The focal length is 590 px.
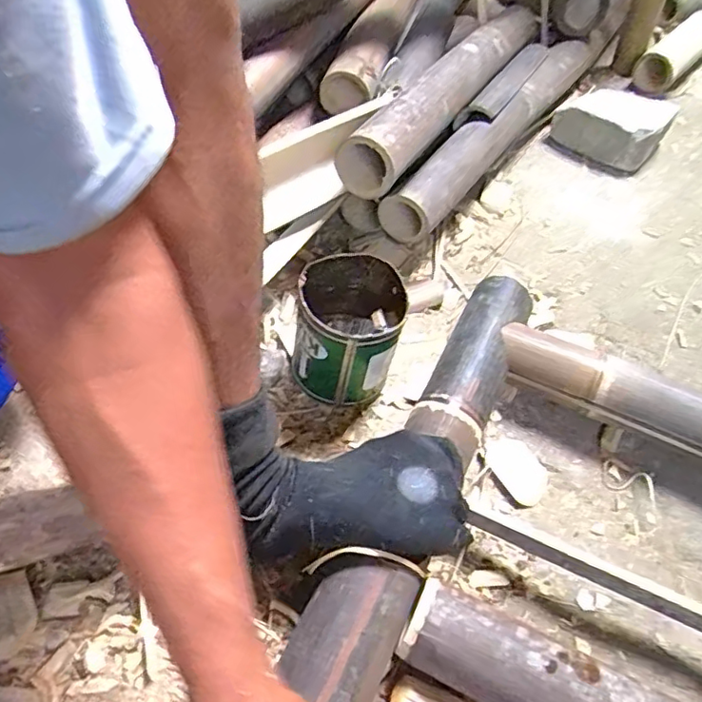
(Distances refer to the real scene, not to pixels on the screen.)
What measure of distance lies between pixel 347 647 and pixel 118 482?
0.689 ft

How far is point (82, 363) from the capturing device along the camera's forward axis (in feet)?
0.852

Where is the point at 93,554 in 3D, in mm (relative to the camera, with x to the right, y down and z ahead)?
(-214, 169, 489)

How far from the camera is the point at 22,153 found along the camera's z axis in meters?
0.200

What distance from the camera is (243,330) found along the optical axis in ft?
1.227

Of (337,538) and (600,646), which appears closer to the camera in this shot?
(337,538)

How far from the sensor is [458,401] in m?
0.516

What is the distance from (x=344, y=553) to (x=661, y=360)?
442mm

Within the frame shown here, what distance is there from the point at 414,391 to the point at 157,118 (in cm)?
40.8

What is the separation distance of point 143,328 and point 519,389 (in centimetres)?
44.0

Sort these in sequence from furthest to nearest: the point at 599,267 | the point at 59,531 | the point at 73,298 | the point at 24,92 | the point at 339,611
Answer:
the point at 599,267 → the point at 59,531 → the point at 339,611 → the point at 73,298 → the point at 24,92

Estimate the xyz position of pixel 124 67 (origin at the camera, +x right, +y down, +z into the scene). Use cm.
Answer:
(-8.9, -11.1, 23.0)

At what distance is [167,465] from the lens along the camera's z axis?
0.879 ft

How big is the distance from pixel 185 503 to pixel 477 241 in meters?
0.576

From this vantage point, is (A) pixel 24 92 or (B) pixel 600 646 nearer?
(A) pixel 24 92

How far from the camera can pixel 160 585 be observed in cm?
26.9

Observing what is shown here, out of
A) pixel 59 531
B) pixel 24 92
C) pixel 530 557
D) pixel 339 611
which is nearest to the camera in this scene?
pixel 24 92

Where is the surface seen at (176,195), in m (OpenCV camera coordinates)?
(-0.092, -0.082, 0.309)

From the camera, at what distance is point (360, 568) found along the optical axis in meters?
0.424

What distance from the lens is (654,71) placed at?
981 millimetres

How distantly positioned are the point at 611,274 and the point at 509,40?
36.1cm

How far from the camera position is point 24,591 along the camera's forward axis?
464 mm

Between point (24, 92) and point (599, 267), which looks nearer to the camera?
point (24, 92)
